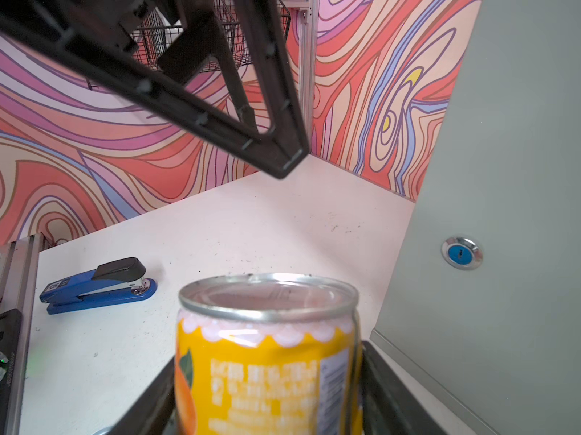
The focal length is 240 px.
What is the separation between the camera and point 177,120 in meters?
0.065

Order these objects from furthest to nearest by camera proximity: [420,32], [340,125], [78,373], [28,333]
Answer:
[340,125], [420,32], [28,333], [78,373]

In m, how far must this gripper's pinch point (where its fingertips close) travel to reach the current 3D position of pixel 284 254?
0.350

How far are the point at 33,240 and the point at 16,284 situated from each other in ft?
0.397

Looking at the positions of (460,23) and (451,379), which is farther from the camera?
(460,23)

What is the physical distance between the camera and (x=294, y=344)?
61mm

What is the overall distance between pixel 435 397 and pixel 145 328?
0.365m

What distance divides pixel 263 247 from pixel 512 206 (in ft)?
1.164

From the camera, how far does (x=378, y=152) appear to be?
0.651 m

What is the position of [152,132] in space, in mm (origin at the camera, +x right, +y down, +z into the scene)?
(-322, -186, 546)

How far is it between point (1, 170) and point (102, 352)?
0.389 metres

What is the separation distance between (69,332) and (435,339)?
46.0 centimetres

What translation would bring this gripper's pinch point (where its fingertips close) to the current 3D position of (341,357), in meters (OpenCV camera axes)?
(0.021, -0.013, -0.025)

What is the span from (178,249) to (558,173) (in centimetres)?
48.0

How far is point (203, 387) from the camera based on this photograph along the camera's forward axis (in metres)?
0.060

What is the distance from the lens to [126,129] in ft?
1.677

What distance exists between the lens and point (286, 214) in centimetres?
53.9

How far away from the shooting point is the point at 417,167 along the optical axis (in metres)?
0.588

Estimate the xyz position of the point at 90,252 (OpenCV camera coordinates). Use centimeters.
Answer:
(-38.3, 6.3, 44.3)

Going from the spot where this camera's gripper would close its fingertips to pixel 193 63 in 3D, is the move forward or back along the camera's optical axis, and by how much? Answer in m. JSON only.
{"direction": "forward", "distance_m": 0.058}

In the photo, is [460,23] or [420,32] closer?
[460,23]

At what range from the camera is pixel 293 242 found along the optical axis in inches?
18.47

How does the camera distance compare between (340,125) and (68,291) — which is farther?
(340,125)

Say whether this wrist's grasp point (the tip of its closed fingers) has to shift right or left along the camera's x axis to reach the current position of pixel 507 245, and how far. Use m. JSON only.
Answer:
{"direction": "right", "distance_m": 0.154}

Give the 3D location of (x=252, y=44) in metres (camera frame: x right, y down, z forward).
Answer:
(-0.011, -0.045, 0.067)

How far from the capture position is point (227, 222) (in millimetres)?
517

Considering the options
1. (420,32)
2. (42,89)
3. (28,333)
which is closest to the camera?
(28,333)
